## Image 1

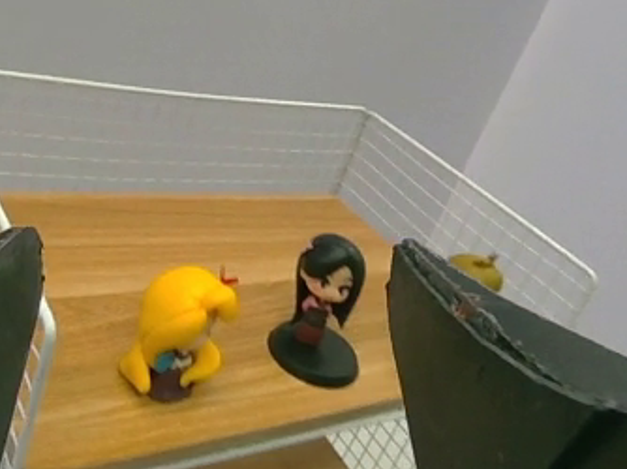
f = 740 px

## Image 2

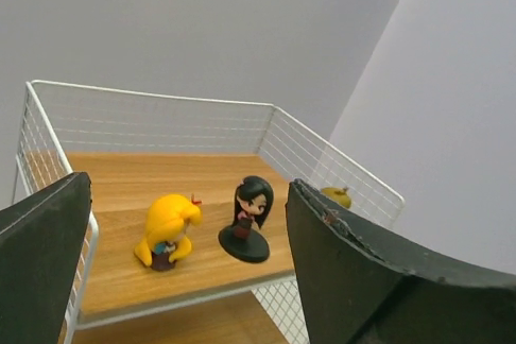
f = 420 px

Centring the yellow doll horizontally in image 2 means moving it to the right.
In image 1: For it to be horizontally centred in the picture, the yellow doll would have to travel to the right.
